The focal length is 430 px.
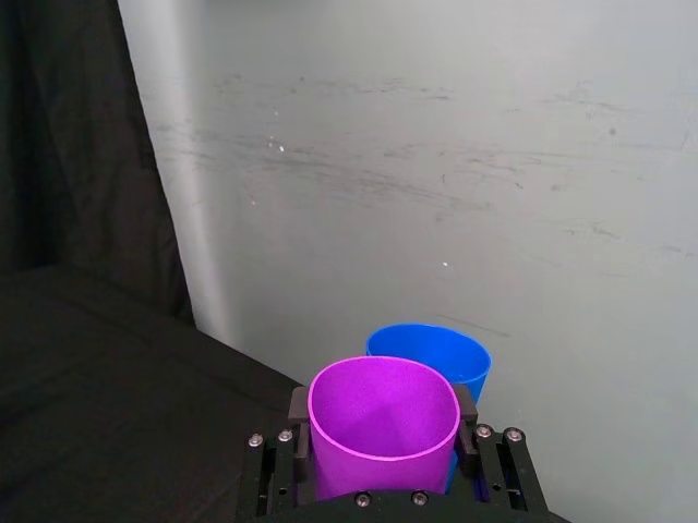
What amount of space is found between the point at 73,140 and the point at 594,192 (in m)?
0.81

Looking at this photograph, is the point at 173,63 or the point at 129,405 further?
the point at 173,63

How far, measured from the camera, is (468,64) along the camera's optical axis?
0.53 m

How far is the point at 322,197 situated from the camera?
28.90 inches

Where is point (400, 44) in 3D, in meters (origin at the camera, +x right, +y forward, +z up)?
(0.070, 0.566, 0.290)

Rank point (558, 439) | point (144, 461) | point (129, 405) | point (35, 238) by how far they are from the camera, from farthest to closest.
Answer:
1. point (35, 238)
2. point (558, 439)
3. point (129, 405)
4. point (144, 461)

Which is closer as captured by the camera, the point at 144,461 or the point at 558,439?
the point at 144,461

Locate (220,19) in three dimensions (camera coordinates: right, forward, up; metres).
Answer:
(-0.217, 0.725, 0.415)

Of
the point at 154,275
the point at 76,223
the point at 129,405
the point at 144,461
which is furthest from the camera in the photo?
the point at 154,275

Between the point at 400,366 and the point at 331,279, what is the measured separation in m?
0.63

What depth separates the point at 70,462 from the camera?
1.204 ft

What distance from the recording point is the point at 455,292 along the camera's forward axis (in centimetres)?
65.0

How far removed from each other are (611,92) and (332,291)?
1.711 ft

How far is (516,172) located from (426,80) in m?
0.17

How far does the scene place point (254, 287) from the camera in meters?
0.93

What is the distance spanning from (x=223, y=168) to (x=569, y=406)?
2.401 ft

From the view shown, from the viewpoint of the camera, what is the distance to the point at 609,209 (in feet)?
1.62

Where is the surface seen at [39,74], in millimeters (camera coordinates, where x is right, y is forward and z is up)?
(-489, 675, 298)

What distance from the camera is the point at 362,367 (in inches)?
6.43

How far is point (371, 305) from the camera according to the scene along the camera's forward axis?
75.6cm

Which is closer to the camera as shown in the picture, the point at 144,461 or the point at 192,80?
the point at 144,461

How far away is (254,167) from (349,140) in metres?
0.22

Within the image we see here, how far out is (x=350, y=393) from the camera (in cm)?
16.4
